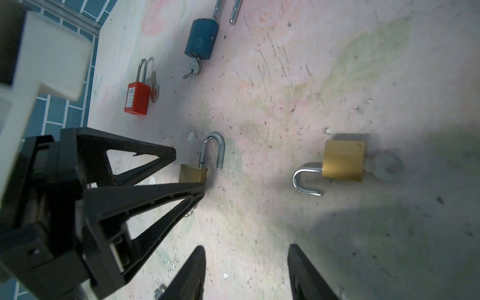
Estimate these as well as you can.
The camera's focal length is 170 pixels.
vertical aim offset for the red padlock at (x=137, y=97), gripper frame = 46 mm up.
planar fingertip move to the key at (x=387, y=169) = 74 mm to the right, then 44 mm up.
vertical error from the tool axis to the small brass padlock at (x=343, y=160), wrist view = 44 mm up.
the red padlock at (x=137, y=97) along-axis offset from fingertips = 218 mm.
remaining stroke from the gripper tips to the key at (x=387, y=169) = 12 mm.
the red padlock at (x=137, y=97) side relative to gripper (left/right) = Left.
